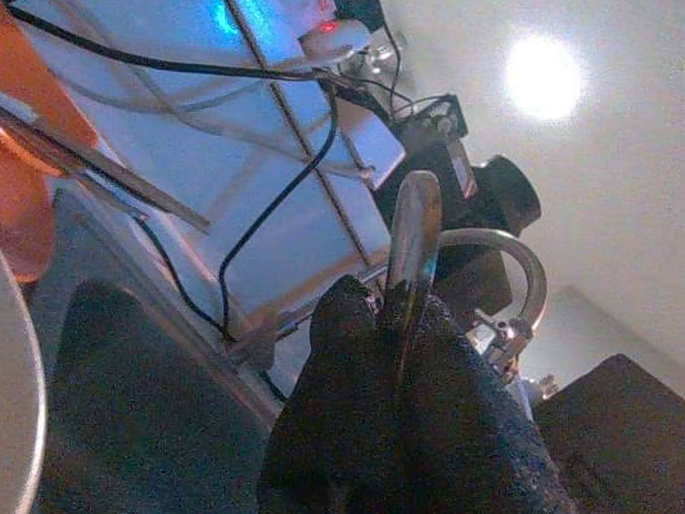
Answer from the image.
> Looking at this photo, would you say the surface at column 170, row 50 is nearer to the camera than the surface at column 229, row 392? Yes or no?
Yes
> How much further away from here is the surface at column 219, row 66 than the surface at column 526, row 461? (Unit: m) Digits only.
0.362
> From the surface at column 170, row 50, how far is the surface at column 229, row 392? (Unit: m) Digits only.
0.328
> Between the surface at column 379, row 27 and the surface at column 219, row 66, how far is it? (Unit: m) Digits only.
0.200
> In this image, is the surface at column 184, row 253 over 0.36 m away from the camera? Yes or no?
Yes
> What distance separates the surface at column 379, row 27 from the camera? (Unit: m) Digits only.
0.539
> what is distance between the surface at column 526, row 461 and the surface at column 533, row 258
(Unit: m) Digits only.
0.441
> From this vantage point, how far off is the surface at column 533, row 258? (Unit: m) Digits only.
0.472
